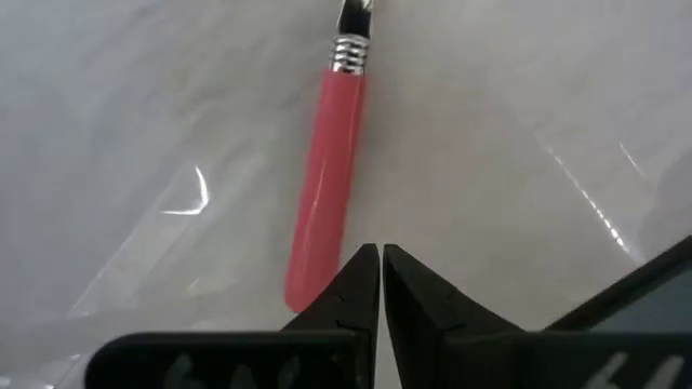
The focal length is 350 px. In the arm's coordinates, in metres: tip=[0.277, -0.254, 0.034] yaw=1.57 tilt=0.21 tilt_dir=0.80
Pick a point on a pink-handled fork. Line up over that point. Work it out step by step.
Pink-handled fork: at (325, 162)
Spot straight below the gripper: (360, 201)
Error right in the picture ≈ -0.014 m
Error up in the picture ≈ 0.023 m
Picture right, in the arm's axes = (cos(yaw), sin(yaw)) = (cos(1.57), sin(1.57)) = (0.001, 1.000)
Picture up, in the arm's axes = (-sin(yaw), cos(yaw)) = (-1.000, 0.001)
Move = error right × picture right + error up × picture up = -0.014 × (0.001, 1.000) + 0.023 × (-1.000, 0.001) = (-0.023, -0.014) m
Target = tip + move = (0.277, -0.254) + (-0.023, -0.014) = (0.254, -0.268) m
Length of the move = √((-0.023)² + (-0.014)²) = 0.027 m
Lined up before moving (within 0.02 m)? 0.027 ≥ 0.02, so no
